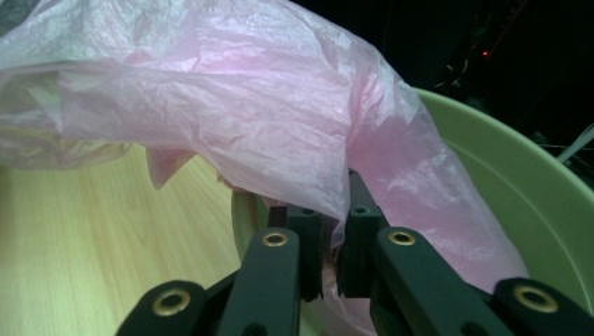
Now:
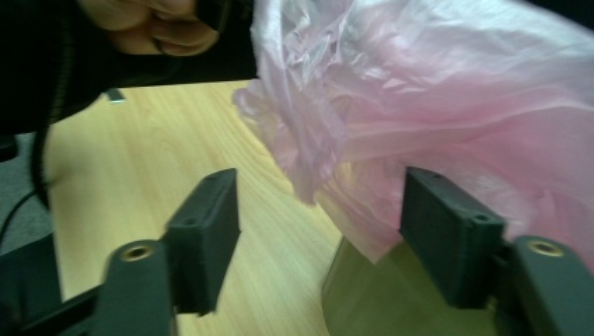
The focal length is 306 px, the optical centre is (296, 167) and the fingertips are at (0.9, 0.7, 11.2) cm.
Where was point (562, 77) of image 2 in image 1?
[276, 145]
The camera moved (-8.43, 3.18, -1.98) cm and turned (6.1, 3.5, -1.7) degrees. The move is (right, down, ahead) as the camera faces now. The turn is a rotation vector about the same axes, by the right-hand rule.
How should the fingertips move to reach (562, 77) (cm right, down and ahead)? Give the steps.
Match in image 1: (276, 145)
Lens distortion: small
Corrected for the turn = (276, 145) rotated by (-6.1, -3.5, 1.7) degrees = (257, 177)
Parallax in x = 257 − 562 = -305 px
Pixels from centre = 257 − 296 = -39 px
Depth = (focal length × move right − pixels from centre × move ahead) / parallax = (306 × (-8.43) − (-39) × (-1.98)) / (-305) = (-2579.58 − 77.22) / (-305) = -2656.8 / (-305) = 8.7 cm
Right of the camera = (x − centre x) × depth / focal length = (562 − 296) × 8.7 / 306 = 7.6 cm
Down from the camera = (y − centre y) × depth / focal length = (77 − 167) × 8.7 / 306 = -2.6 cm
Offset = (right, down, depth) − fingertips = (7.6, -2.6, 8.7) − (0.9, 0.7, 11.2) = (6.7, -3.3, -2.5) cm
Between the fingers? no
